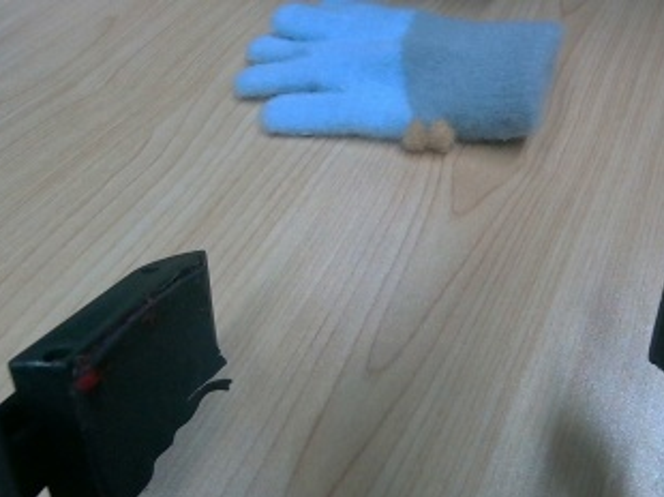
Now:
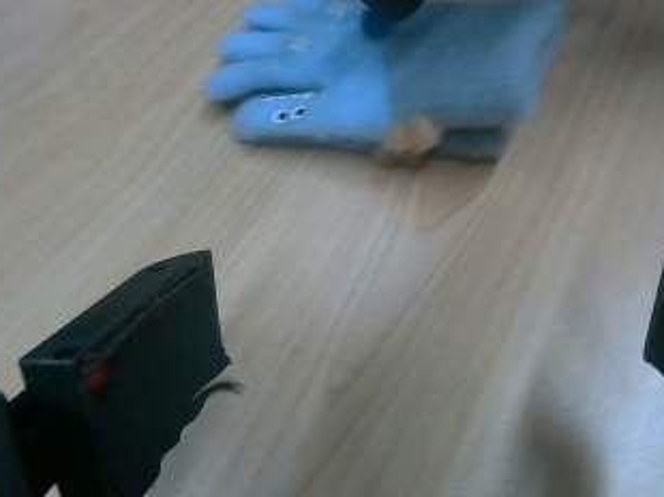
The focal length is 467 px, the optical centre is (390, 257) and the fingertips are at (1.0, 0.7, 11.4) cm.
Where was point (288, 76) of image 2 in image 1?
[314, 73]
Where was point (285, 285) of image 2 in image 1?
[322, 269]
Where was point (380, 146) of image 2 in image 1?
[404, 140]
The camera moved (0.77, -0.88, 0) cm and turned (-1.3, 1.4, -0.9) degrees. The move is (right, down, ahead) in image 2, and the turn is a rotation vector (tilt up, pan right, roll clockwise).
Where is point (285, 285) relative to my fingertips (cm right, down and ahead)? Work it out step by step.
Match in image 1: (322, 269)
Lens distortion: small
Corrected for the turn = (322, 269) rotated by (1.3, -1.4, 0.9) degrees = (310, 257)
Parallax in y = 257 − 285 = -28 px
Pixels from centre = 257 − 257 = 0 px
Depth = (focal length × move down − pixels from centre × move ahead) ÷ parallax = (467 × (-0.88) − 0 × 0) ÷ (-28) = (-410.96 − 0) ÷ (-28) = -410.96 ÷ (-28) = 14.7 cm
Right of the camera = (x − centre x) × depth ÷ focal length = (285 − 390) × 14.7 ÷ 467 = -3.3 cm
Down from the camera = (y − centre y) × depth ÷ focal length = (285 − 257) × 14.7 ÷ 467 = 0.9 cm
Offset = (right, down, depth) − fingertips = (-3.3, 0.9, 14.7) − (1.0, 0.7, 11.4) = (-4.3, 0.2, 3.3) cm
Between the fingers? no
